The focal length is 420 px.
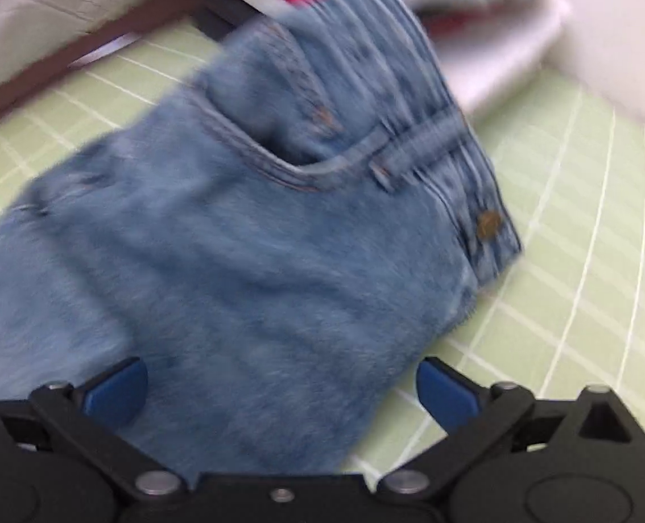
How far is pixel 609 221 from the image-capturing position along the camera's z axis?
0.884 ft

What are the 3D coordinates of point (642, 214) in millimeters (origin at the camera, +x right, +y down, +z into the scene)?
(271, -38, 280)

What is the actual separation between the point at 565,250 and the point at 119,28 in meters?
0.456

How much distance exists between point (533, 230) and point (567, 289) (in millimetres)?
47

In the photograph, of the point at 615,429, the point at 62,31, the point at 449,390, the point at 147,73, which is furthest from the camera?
the point at 147,73

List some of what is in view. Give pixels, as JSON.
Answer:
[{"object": "jeans", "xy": [253, 226]}, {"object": "brass button", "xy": [487, 222]}]

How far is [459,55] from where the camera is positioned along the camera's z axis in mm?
270

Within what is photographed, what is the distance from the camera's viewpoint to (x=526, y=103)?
354 mm

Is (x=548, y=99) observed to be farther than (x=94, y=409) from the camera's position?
Yes

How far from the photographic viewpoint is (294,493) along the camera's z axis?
0.179 feet

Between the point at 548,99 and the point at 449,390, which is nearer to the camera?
the point at 449,390

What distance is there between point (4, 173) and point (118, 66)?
16.5cm

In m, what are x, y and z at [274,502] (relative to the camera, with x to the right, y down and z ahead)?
(-0.006, 0.034, 0.052)

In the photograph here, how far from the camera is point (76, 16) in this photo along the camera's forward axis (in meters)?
0.283

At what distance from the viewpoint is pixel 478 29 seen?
0.941 ft

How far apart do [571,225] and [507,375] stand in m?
0.134

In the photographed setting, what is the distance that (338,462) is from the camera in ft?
0.532

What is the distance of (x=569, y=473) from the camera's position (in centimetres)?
5.3
